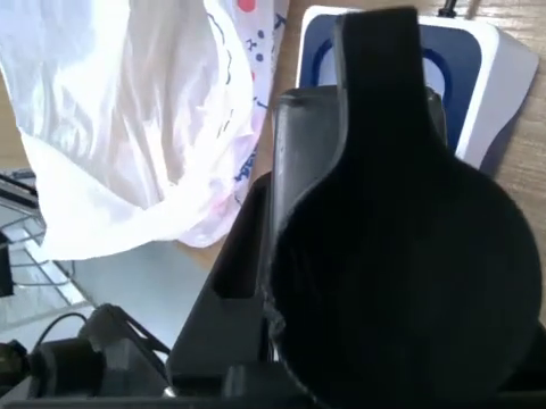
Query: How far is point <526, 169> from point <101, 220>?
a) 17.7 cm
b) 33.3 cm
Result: b) 33.3 cm
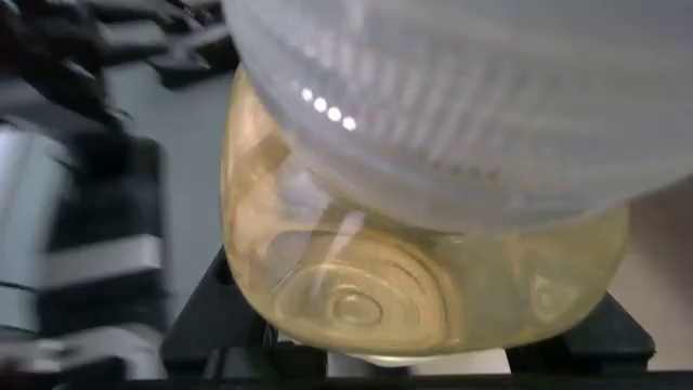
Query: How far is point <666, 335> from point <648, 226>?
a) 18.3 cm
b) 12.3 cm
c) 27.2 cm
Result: b) 12.3 cm
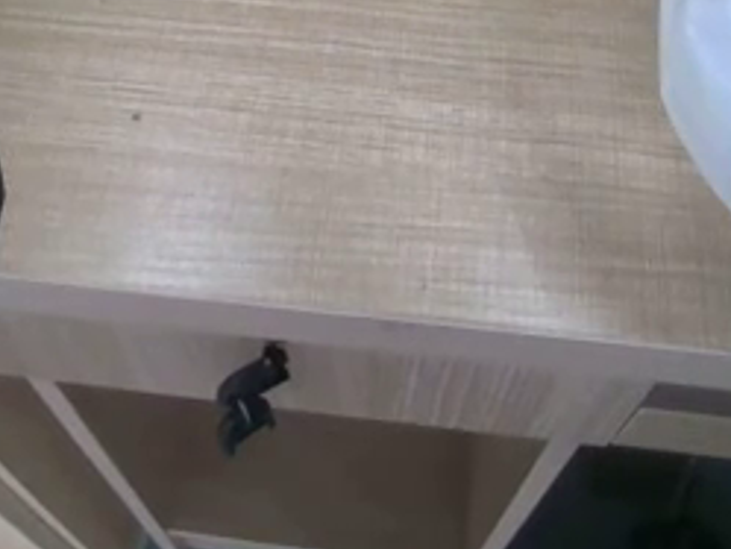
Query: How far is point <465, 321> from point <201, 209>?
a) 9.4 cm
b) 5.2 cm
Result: a) 9.4 cm
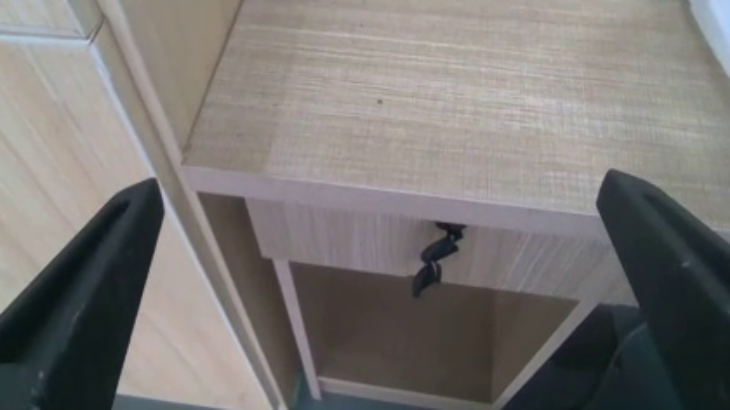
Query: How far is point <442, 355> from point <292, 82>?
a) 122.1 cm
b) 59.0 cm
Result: b) 59.0 cm
